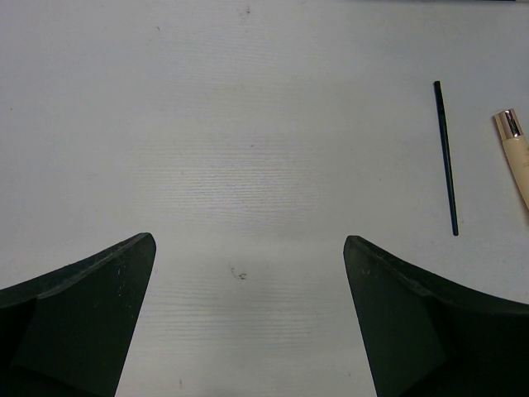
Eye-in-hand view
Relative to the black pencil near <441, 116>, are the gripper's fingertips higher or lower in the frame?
lower
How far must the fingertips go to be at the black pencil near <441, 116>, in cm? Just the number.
29.0
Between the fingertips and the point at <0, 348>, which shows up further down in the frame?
the point at <0, 348>
